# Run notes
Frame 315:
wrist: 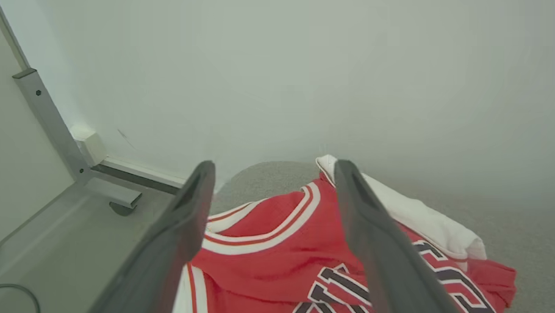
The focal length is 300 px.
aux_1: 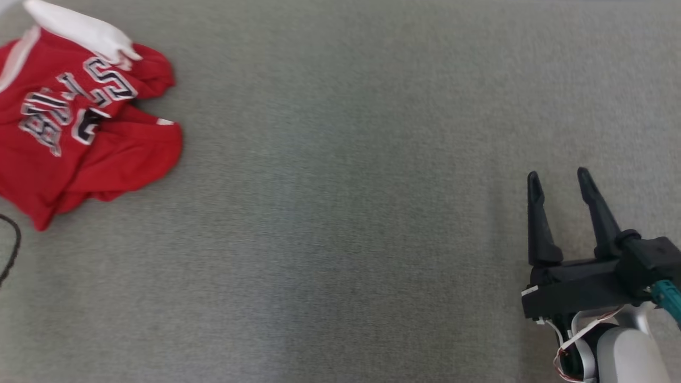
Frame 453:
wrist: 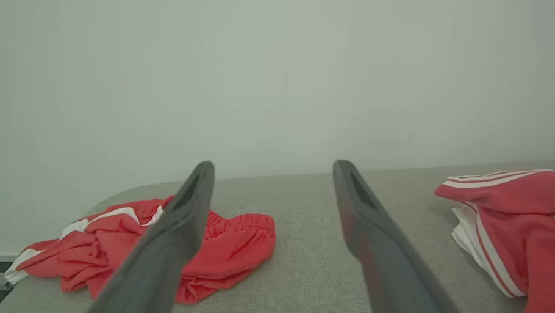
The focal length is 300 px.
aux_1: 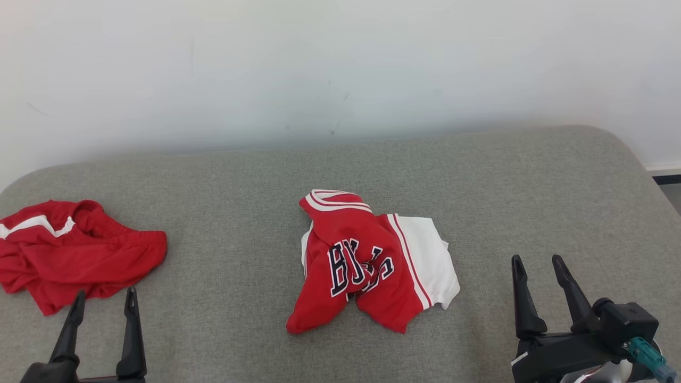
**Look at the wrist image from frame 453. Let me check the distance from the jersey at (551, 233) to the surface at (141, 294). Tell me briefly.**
Looks like 0.304 metres.

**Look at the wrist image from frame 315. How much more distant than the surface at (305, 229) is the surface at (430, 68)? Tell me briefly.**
About 0.162 metres.

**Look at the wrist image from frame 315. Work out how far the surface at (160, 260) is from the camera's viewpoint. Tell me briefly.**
Depth: 0.069 metres.

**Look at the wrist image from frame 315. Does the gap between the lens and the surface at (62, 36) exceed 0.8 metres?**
no

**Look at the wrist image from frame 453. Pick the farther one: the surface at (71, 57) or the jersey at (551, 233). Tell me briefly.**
Looks like the surface at (71, 57).

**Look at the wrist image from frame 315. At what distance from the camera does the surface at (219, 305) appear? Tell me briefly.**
0.223 metres from the camera.

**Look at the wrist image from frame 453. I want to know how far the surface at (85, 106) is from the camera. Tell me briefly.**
About 0.631 metres.

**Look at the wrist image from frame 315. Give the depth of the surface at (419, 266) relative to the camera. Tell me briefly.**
0.070 metres, roughly.

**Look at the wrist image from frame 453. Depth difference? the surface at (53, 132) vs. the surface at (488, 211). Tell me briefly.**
About 0.353 metres further away.

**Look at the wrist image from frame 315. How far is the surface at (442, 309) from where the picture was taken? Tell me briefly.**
About 0.060 metres from the camera.

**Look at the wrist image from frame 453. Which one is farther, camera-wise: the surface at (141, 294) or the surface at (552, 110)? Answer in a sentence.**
The surface at (552, 110) is the farther one.

